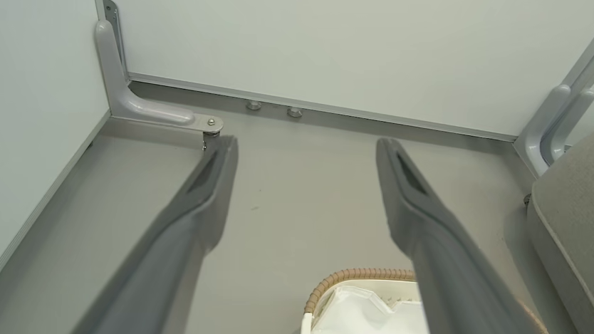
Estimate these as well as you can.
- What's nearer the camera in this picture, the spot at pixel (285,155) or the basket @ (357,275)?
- The basket @ (357,275), it seems.
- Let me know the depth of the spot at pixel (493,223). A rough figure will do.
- It's 700 millimeters away.
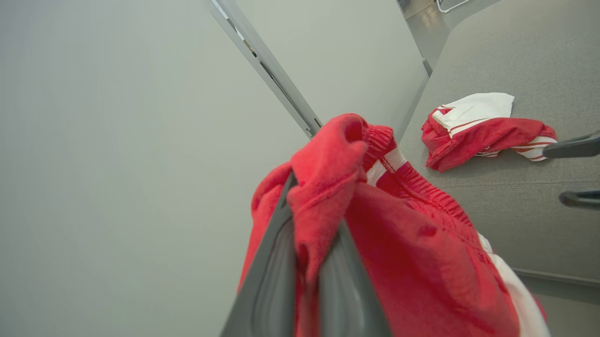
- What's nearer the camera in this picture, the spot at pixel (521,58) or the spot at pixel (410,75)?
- The spot at pixel (521,58), it seems.
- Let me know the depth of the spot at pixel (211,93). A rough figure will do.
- It's 533 millimeters away.
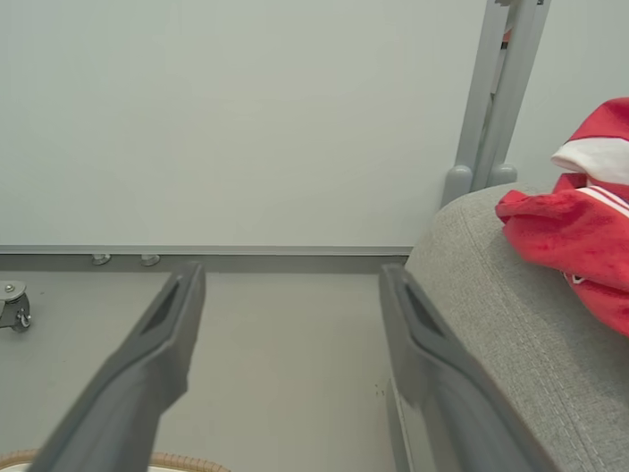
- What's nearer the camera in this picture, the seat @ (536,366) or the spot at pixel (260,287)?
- The seat @ (536,366), it seems.
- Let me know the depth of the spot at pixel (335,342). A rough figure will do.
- It's 666 millimeters away.
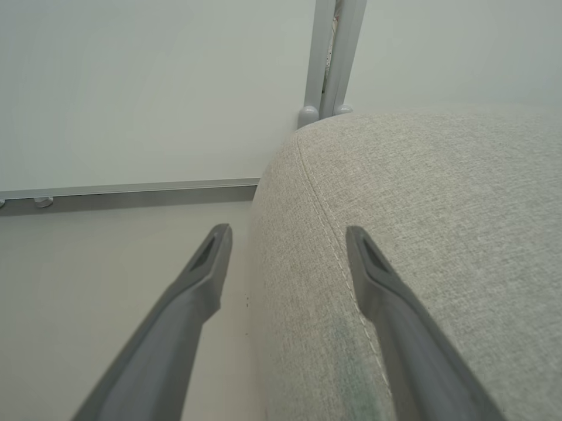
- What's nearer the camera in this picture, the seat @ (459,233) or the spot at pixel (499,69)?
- The seat @ (459,233), it seems.
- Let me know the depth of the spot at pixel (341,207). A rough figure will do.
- It's 172 millimeters away.
